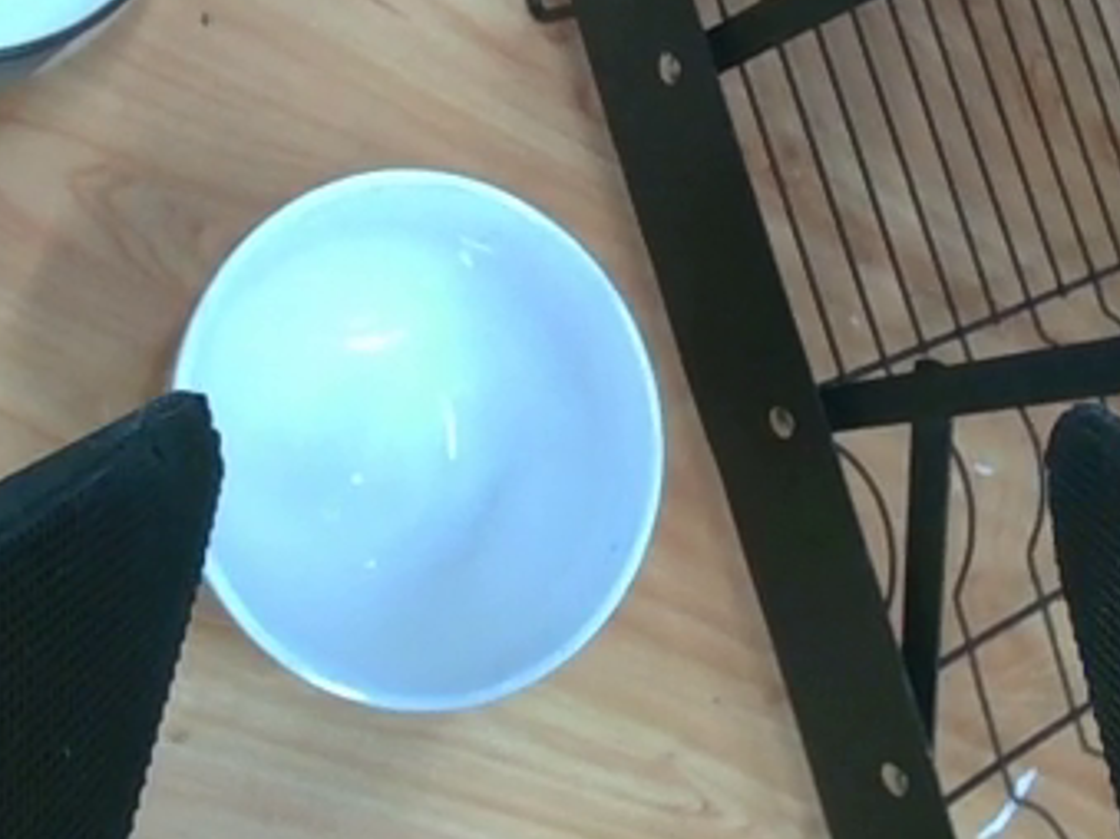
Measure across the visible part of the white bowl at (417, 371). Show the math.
Real size: about 11.5 cm
Edge pixels: (382, 174), (469, 705)
Size in the image = sqrt((469 - 382)^2 + (705 - 174)^2) = 538 px
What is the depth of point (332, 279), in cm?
33.1
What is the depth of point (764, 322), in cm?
36.2
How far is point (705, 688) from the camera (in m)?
0.40
